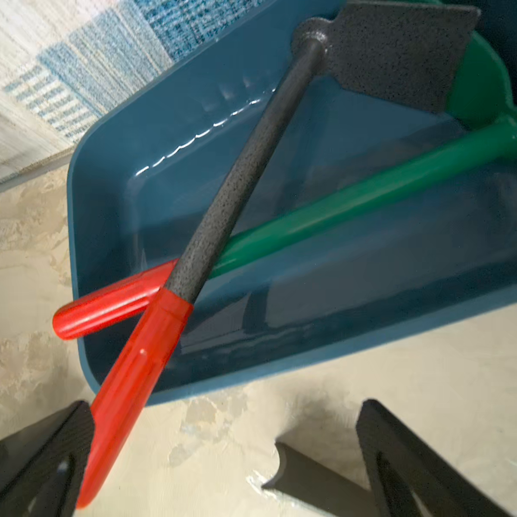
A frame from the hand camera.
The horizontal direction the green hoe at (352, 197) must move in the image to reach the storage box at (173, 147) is left.
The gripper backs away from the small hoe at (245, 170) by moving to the left.
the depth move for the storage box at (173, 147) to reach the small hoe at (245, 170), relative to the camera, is closer
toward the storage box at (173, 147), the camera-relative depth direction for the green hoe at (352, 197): farther
